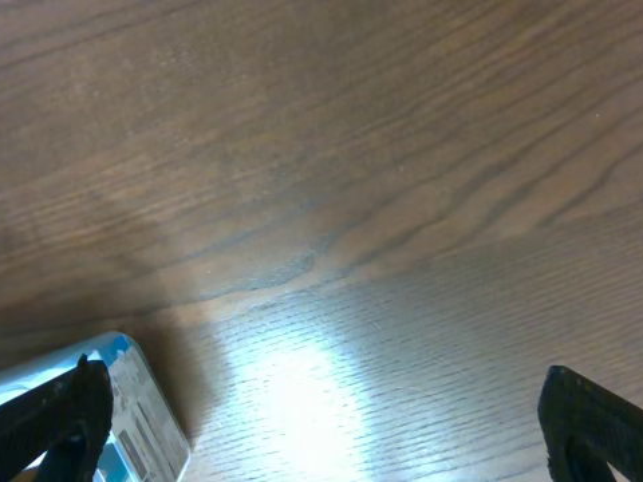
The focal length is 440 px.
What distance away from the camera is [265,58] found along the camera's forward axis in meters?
0.26

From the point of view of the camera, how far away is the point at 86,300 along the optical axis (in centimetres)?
29.4

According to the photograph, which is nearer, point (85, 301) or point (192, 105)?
point (192, 105)

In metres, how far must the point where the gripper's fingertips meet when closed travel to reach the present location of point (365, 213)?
0.18

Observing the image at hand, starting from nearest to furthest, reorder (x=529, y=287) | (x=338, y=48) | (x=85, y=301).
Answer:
(x=338, y=48) → (x=529, y=287) → (x=85, y=301)

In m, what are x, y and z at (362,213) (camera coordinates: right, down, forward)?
(0.025, -0.017, 0.269)

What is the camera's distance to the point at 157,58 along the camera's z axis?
0.849 ft

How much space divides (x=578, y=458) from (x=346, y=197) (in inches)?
7.89

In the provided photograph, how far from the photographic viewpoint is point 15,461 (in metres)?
0.07

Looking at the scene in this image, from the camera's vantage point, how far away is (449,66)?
0.817ft

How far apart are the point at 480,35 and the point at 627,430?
233 mm

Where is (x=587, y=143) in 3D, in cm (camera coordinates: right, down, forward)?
(15.6, -5.7, 25.2)

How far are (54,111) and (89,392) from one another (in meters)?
0.24

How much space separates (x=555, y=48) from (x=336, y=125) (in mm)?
131

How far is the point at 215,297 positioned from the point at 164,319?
0.129ft

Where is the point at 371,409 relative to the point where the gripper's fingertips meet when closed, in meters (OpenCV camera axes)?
(0.034, 0.080, 0.201)

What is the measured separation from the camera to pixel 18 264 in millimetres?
292

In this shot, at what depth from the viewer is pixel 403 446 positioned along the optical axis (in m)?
0.30

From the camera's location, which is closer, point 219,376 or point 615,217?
point 615,217

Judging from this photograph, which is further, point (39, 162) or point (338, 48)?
point (39, 162)

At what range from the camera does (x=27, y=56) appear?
26.4 cm

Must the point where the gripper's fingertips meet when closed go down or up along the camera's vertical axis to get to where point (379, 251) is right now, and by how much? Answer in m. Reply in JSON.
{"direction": "up", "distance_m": 0.028}

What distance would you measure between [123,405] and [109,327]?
0.283ft

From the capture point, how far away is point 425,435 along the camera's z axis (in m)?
0.30

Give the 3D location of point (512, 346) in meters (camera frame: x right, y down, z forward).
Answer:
(0.124, 0.068, 0.280)

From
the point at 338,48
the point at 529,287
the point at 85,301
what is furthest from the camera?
the point at 85,301

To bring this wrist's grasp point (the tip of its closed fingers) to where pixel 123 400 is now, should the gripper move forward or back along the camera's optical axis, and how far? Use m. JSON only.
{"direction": "forward", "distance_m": 0.132}
